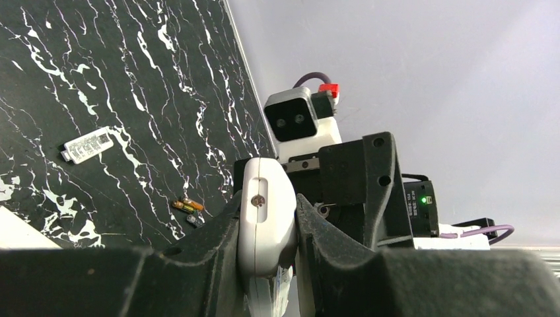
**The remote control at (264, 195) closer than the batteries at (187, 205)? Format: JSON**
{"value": true}

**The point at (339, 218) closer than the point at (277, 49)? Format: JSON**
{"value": true}

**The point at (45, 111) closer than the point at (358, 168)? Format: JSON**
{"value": false}

